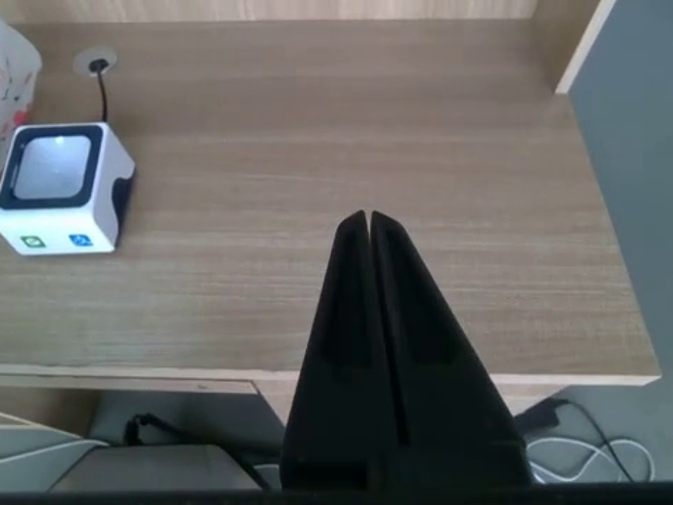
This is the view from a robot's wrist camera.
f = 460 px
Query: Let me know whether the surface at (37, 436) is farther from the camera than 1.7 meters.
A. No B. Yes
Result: A
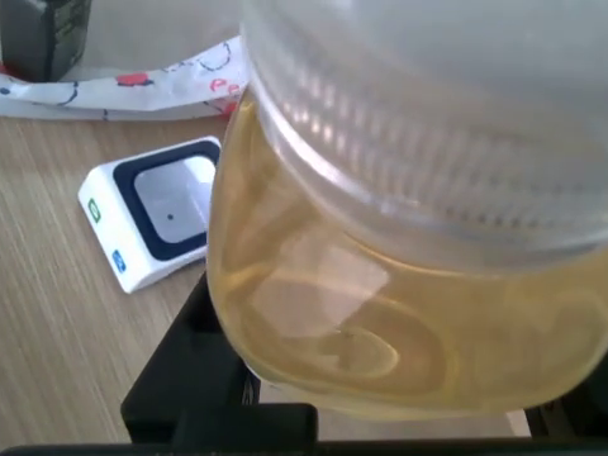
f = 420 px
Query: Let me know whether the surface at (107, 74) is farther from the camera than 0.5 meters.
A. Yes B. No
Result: B
